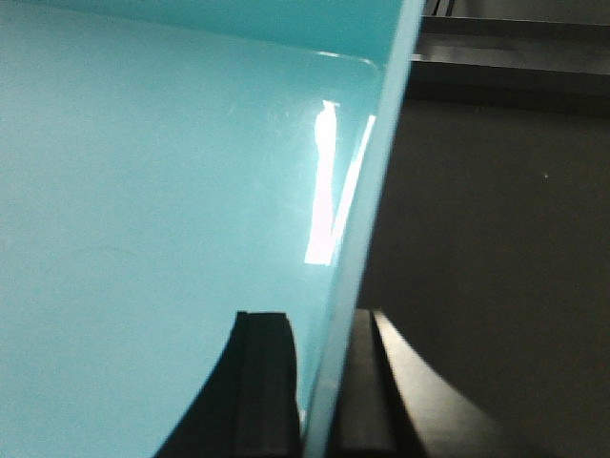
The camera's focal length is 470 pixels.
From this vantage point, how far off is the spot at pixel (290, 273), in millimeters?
181
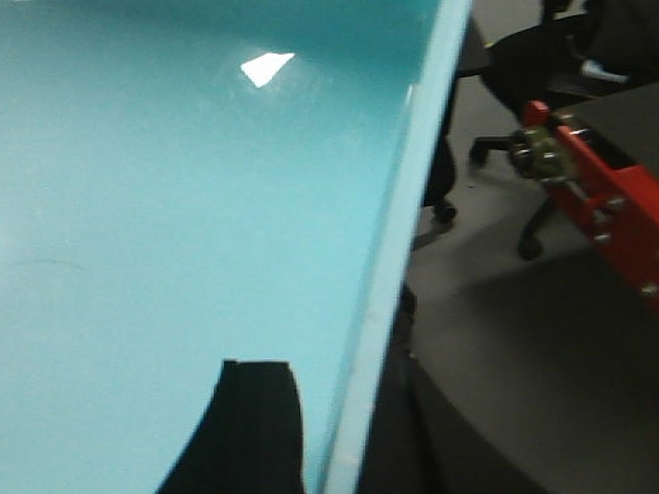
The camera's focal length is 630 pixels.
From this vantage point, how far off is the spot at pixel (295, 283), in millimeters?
209
